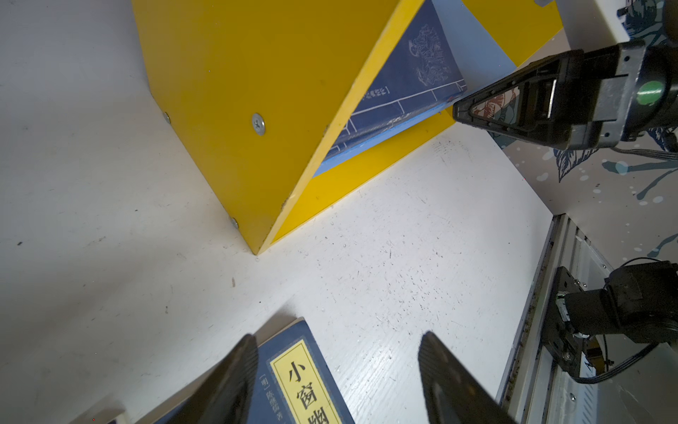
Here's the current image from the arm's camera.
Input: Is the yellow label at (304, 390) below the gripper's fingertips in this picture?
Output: Yes.
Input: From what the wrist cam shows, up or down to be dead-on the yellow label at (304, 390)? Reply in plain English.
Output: Down, in the image.
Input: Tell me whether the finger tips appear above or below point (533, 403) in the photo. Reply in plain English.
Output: In the photo, the finger tips are above point (533, 403).
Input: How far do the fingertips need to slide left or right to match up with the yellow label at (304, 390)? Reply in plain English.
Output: For the yellow label at (304, 390): 2.5 centimetres to the left.
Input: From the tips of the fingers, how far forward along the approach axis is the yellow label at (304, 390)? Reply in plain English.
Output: It's 5.0 centimetres.
